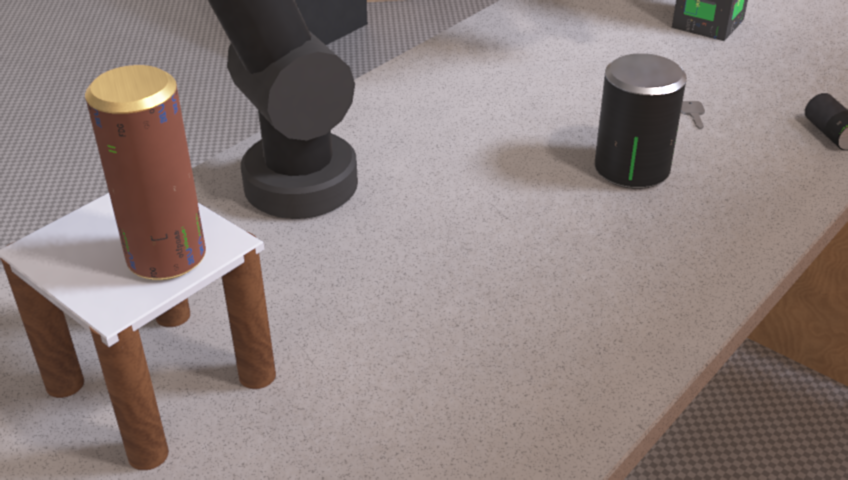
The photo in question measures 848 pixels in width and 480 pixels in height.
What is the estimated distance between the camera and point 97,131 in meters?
0.593

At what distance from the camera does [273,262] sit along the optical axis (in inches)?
34.61

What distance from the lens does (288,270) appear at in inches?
34.27

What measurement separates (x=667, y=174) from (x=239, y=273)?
462 millimetres

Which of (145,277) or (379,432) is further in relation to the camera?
(379,432)

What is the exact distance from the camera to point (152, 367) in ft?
2.556

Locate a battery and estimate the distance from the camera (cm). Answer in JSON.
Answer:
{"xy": [829, 118], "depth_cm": 101.2}

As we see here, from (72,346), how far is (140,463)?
0.359 ft

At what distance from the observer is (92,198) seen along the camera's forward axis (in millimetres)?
2234

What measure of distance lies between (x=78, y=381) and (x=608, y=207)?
1.607 ft

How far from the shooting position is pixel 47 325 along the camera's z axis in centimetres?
71.1

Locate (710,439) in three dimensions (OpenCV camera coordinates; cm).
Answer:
(47.9, 33.3, 167.6)

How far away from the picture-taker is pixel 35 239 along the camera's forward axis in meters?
0.695

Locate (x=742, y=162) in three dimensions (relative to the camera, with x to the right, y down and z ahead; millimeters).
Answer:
(317, -77, 997)

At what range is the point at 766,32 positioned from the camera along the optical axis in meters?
1.219

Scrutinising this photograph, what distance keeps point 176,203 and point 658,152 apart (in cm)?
48.8

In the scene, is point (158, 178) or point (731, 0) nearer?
point (158, 178)

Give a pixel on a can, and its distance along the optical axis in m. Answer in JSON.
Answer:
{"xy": [147, 170], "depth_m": 0.602}

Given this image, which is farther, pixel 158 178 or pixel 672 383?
pixel 672 383
